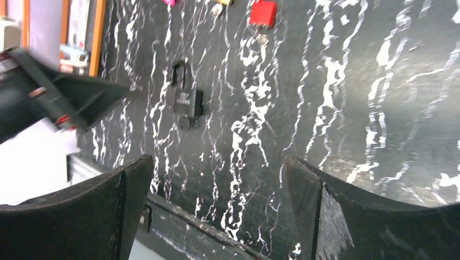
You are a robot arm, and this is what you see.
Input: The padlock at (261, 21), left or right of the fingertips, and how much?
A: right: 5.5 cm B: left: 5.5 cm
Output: A
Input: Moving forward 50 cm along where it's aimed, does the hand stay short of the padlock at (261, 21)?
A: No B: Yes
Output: A
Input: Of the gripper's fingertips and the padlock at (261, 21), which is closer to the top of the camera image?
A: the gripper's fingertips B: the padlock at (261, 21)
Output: B
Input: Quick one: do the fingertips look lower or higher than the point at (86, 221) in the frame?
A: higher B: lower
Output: A
